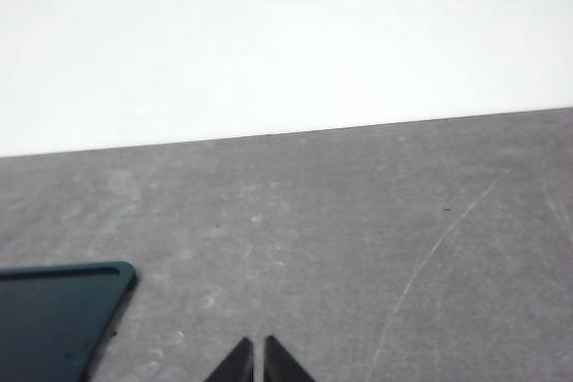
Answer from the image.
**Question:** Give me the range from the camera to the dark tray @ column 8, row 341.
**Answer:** Around 338 millimeters.

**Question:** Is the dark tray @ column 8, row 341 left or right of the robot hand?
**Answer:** Left.

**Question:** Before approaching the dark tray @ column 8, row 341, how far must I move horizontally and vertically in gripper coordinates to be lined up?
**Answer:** 182 millimeters left; 118 millimeters down.

